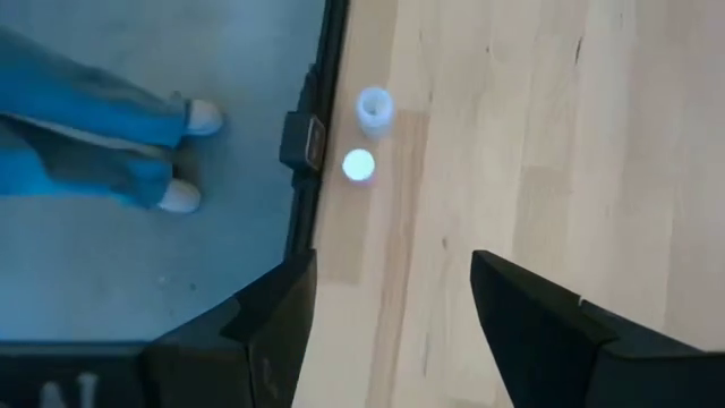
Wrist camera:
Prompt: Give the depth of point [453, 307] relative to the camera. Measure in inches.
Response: That's 13.7 in.

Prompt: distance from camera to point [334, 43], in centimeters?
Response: 37.7 cm or so.

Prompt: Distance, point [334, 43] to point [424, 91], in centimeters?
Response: It's about 10.4 cm.

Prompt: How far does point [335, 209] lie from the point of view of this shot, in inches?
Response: I'd estimate 14.4 in.

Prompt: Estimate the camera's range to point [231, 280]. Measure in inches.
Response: Approximately 46.1 in.

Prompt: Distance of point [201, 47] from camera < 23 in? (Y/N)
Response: N

